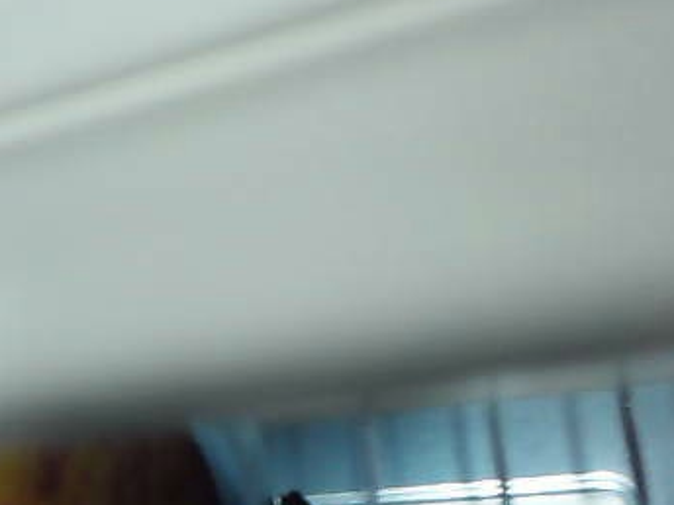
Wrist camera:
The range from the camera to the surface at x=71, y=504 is 100 millimeters.
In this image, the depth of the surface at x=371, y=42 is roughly 146 millimeters.
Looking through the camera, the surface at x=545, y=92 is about 142 millimeters away.
